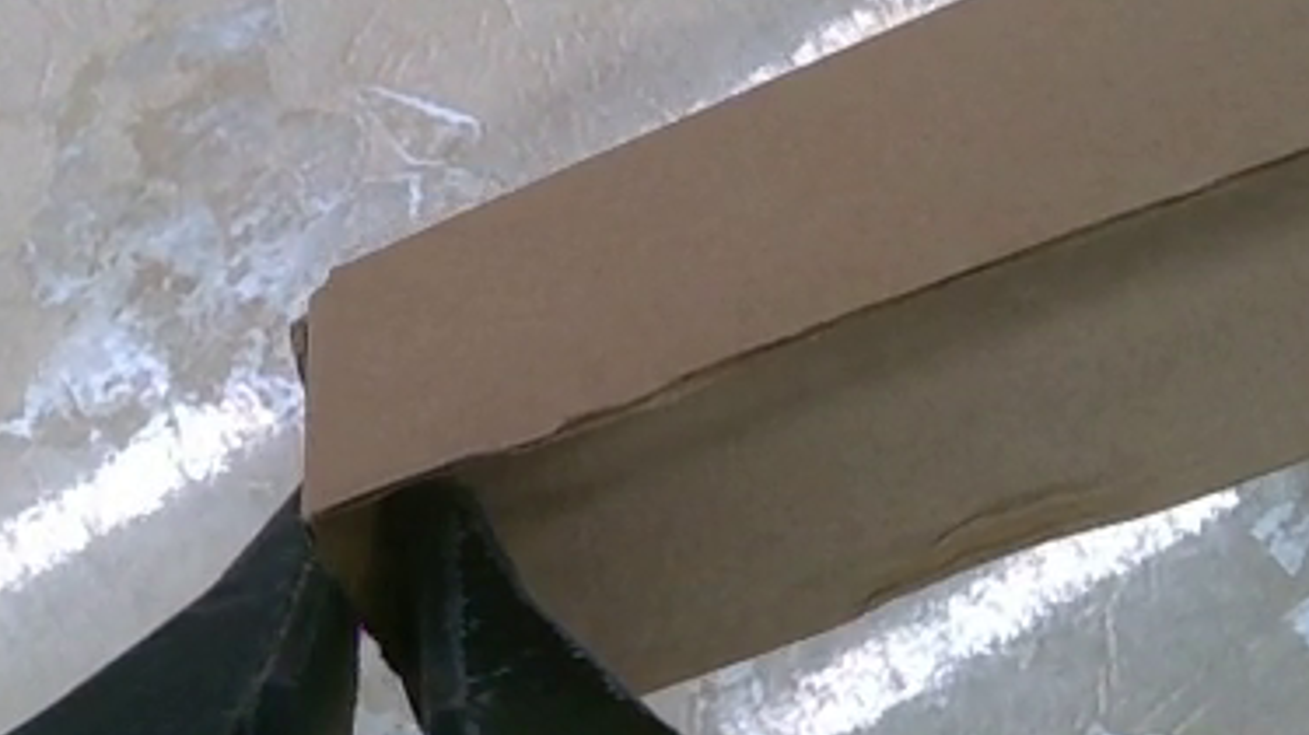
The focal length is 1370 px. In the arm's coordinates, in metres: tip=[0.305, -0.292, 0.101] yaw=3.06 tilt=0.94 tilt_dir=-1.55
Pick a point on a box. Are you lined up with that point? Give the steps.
Box: at (883, 250)
Where the gripper would land if it went straight down: (391, 513)
Gap right in the image ≈ 0.050 m
Gap up in the image ≈ 0.027 m
Image right, in the arm's axes = (cos(yaw), sin(yaw)) = (cos(3.06), sin(3.06)) = (-0.997, 0.082)
Image up, in the arm's axes = (-sin(yaw), cos(yaw)) = (-0.082, -0.997)
Move = gap right * image right + gap up * image up = 0.050 * (-0.997, 0.082) + 0.027 * (-0.082, -0.997) = (-0.052, -0.023) m
New position = tip + move = (0.305, -0.292) + (-0.052, -0.023) = (0.253, -0.315) m
Distance to move = sqrt((-0.052)^2 + (-0.023)^2) = 0.057 m
Lined up (within 0.02 m)? 0.057 >= 0.02, so no
